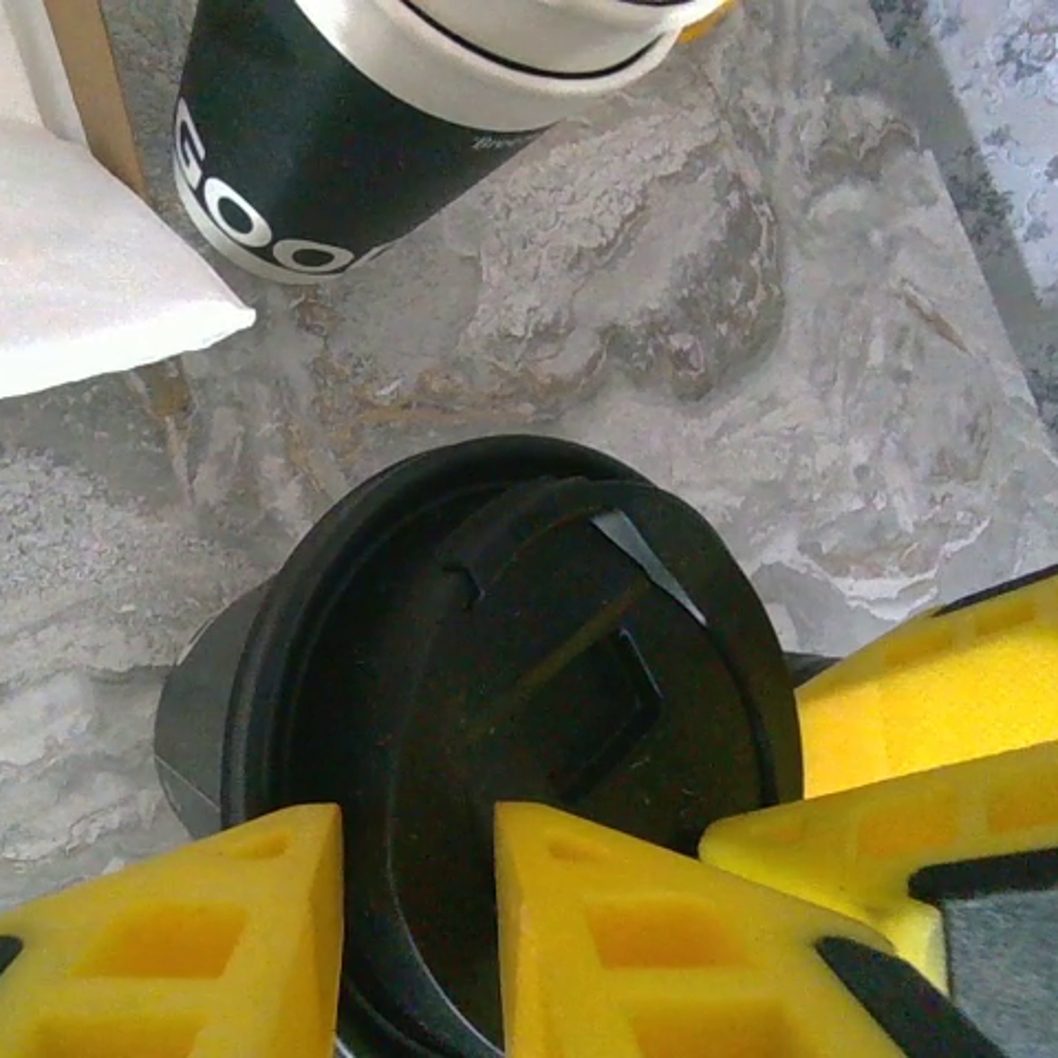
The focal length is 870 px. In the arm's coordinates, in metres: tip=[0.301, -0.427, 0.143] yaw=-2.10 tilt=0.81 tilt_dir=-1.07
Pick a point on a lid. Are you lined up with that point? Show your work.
Lid: pixel (510, 622)
Going straight down, the gripper lands at: (413, 855)
Error right in the picture ≈ 0.011 m
Error up in the picture ≈ 0.025 m
Picture right, in the arm's axes = (cos(yaw), sin(yaw)) = (cos(-2.10), sin(-2.10)) = (-0.505, -0.863)
Picture up, in the arm's axes = (-sin(yaw), cos(yaw)) = (0.863, -0.505)
Move = error right × picture right + error up × picture up = 0.011 × (-0.505, -0.863) + 0.025 × (0.863, -0.505) = (0.016, -0.022) m
New position = tip + move = (0.301, -0.427) + (0.016, -0.022) = (0.317, -0.449) m
Distance to move = √(0.016² + (-0.022)²) = 0.027 m
Lined up (within 0.02 m)? 0.027 ≥ 0.02, so no
